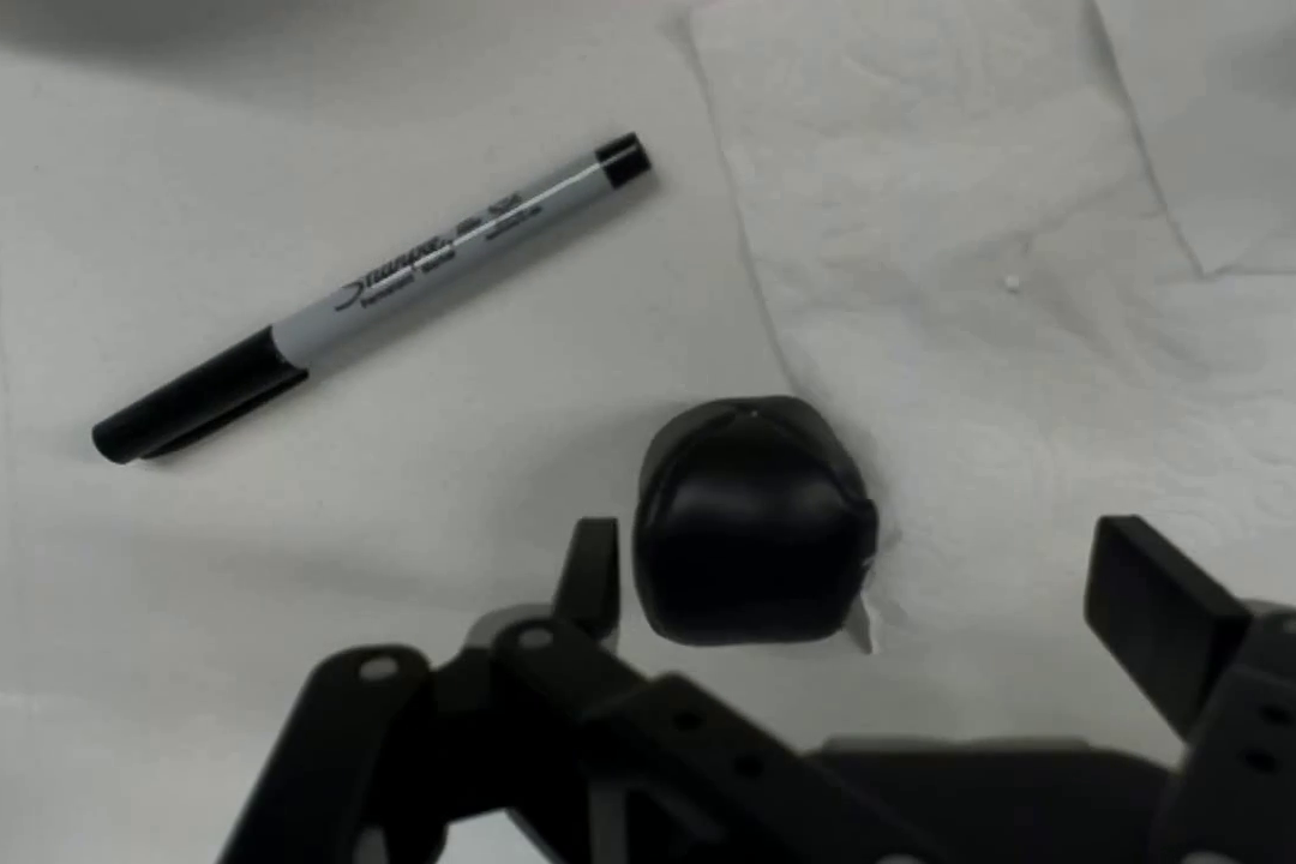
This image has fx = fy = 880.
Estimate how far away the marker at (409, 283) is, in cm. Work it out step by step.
True size ≈ 13.9 cm
Opposite edges: (106, 455), (644, 151)
Size in pixels = sqrt((644 - 106)^2 + (455 - 151)^2) = 618 px
Depth = focal length * true size / size in pixels = 880 * 13.9 / 618 = 19.8 cm
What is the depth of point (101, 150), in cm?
17.9
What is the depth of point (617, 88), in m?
0.181
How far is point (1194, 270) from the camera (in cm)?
20.7
